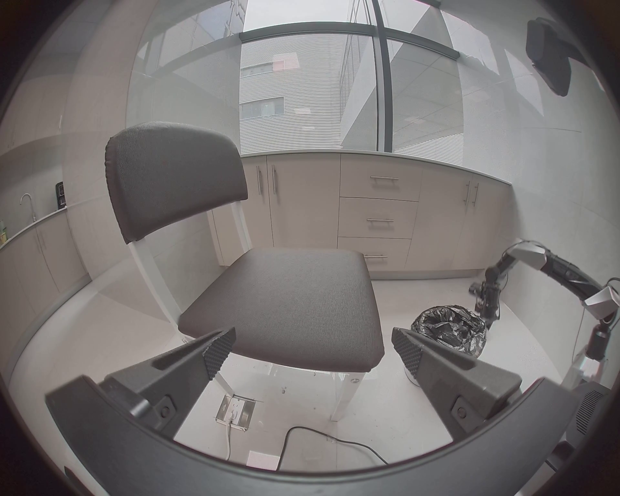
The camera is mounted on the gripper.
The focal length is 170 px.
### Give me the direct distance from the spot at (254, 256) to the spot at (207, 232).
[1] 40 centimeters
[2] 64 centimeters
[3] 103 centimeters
[2] 64 centimeters

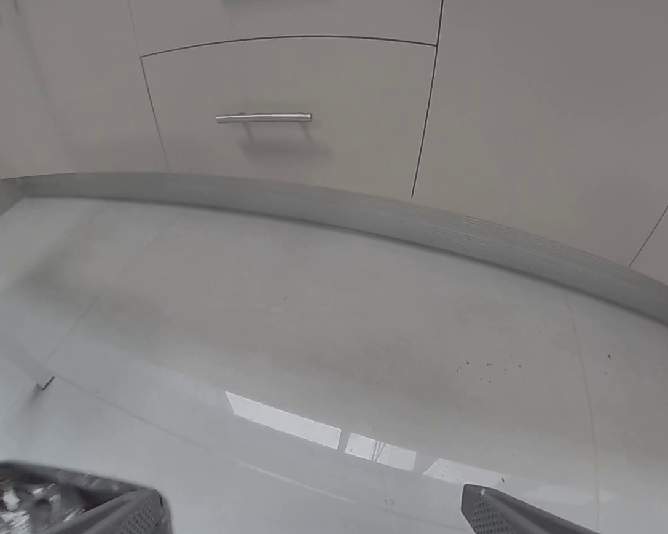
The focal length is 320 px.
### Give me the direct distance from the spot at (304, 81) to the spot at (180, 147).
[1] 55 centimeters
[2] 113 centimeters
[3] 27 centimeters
[3] 27 centimeters

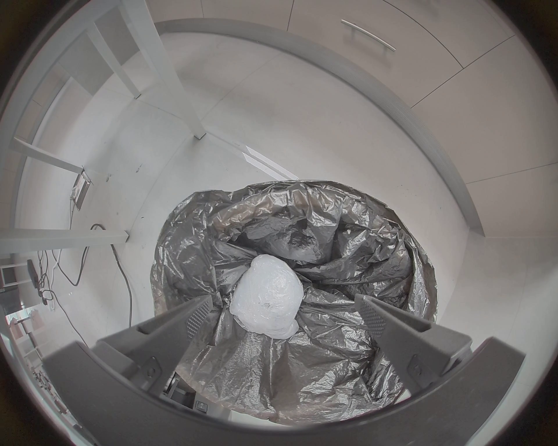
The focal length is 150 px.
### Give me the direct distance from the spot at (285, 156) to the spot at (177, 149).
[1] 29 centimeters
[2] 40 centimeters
[1] 29 centimeters

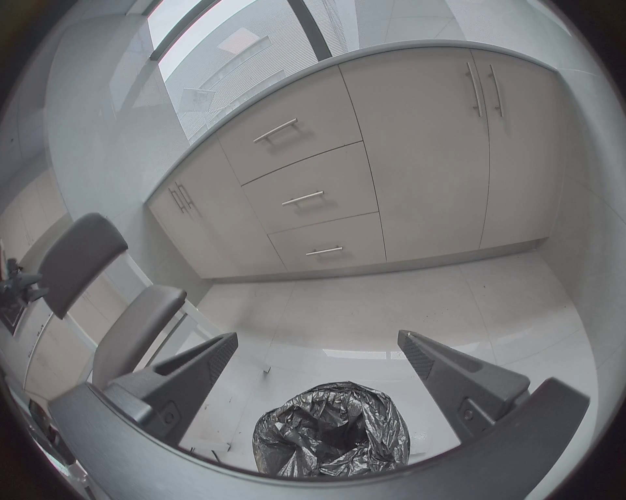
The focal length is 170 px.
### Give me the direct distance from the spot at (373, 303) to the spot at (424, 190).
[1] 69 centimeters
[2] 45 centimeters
[2] 45 centimeters

